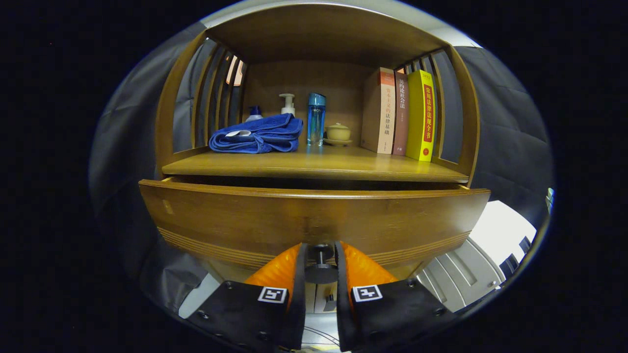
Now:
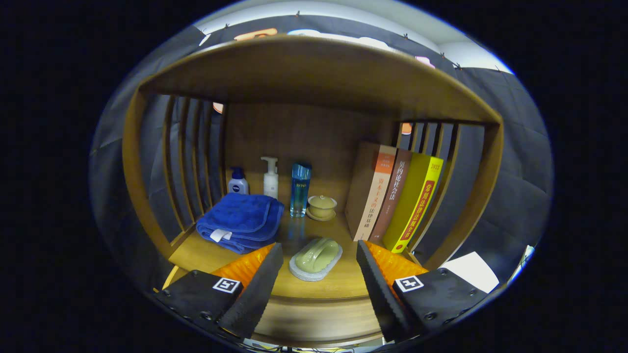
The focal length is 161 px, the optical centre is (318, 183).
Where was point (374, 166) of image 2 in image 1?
[379, 81]
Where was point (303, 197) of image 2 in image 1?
[320, 124]
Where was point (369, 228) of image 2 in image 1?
[389, 135]
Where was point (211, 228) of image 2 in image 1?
[229, 131]
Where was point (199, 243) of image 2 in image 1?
[208, 155]
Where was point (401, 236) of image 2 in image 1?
[423, 136]
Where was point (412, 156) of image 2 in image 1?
[408, 76]
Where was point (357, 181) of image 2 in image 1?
[368, 108]
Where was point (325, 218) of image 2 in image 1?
[343, 140]
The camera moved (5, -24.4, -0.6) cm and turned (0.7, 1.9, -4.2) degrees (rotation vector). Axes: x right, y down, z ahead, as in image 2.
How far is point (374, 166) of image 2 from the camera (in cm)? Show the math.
In image 1: (379, 81)
Lens distortion: too large to triangulate
Estimated depth ≈ 32.6 cm
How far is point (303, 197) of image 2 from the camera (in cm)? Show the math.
In image 1: (320, 124)
Lens distortion: too large to triangulate
Estimated depth ≈ 46.8 cm
